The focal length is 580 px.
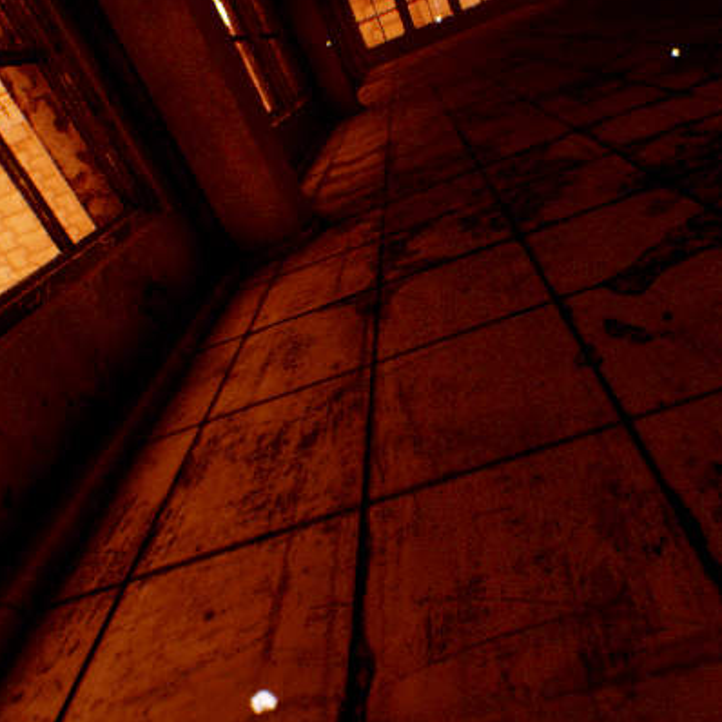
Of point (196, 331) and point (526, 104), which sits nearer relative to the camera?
point (196, 331)

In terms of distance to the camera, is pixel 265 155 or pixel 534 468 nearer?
pixel 534 468

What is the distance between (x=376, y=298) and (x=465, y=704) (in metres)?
1.45

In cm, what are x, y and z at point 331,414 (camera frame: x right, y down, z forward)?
(-7, 13, 160)

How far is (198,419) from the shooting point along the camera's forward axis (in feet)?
6.24

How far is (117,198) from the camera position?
303 centimetres

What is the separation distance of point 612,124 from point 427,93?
441 cm

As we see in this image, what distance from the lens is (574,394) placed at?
48.8 inches

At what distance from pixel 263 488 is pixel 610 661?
869 millimetres

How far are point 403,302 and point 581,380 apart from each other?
0.84 meters

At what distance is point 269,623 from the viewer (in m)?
1.12

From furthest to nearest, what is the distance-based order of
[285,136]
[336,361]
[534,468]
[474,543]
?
[285,136] > [336,361] > [534,468] > [474,543]

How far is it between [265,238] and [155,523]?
187cm

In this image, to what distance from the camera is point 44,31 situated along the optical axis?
241cm

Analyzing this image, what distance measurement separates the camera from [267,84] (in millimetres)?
5626

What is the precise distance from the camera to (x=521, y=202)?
2.33m

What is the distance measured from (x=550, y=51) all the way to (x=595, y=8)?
3.19 metres

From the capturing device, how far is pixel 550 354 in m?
1.39

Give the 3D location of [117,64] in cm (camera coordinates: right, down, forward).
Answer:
(-112, -138, 268)

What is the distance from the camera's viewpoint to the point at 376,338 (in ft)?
6.08

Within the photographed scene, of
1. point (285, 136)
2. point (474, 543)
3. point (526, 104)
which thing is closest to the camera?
point (474, 543)

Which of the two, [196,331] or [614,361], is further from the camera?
[196,331]

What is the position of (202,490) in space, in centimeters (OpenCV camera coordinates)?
(-39, 31, 156)
